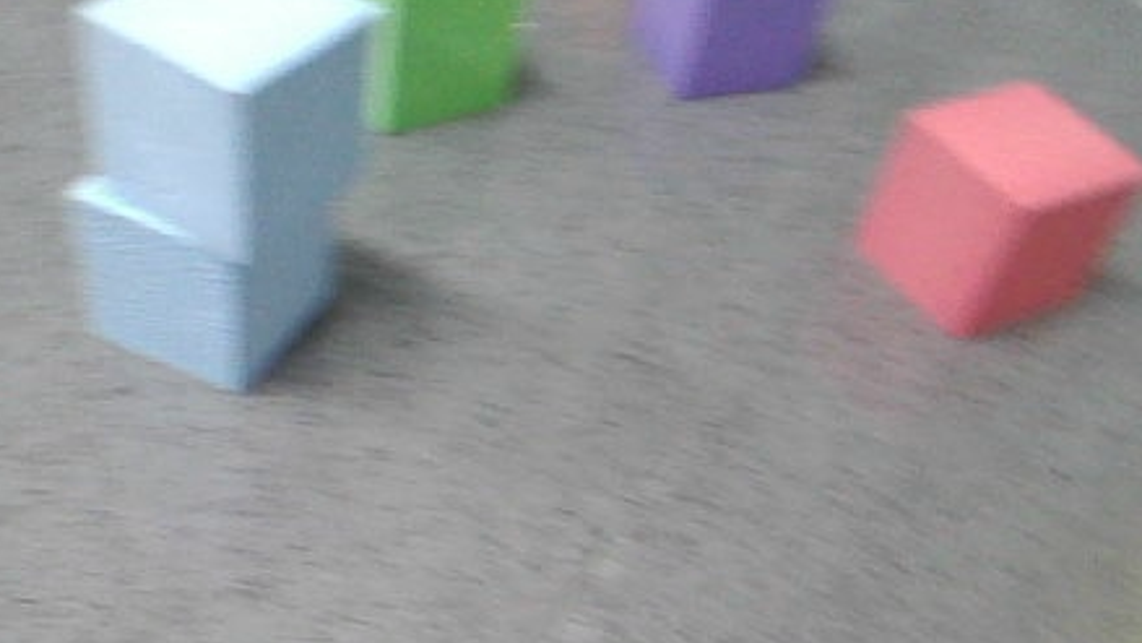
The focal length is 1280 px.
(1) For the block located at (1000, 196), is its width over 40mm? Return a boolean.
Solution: true
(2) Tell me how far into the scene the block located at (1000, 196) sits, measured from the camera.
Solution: 17.2in
